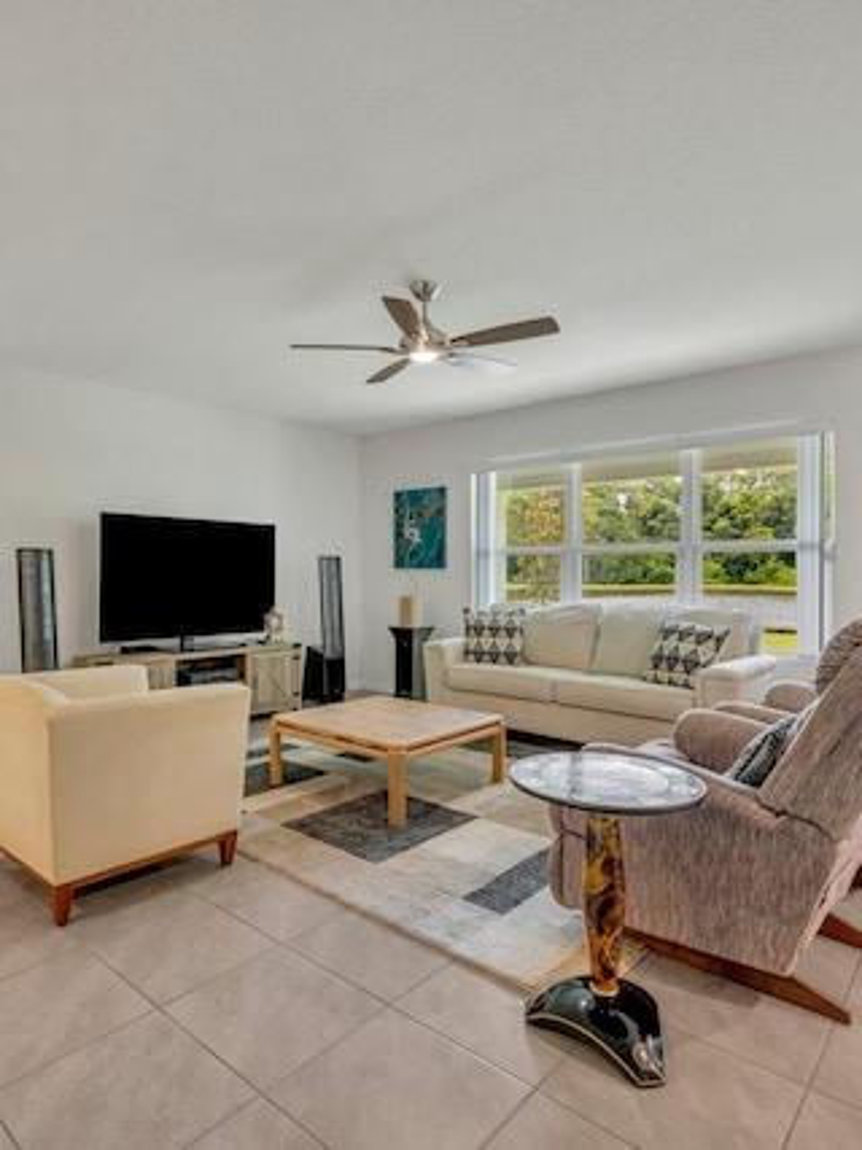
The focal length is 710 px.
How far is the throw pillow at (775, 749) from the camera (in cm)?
211.2
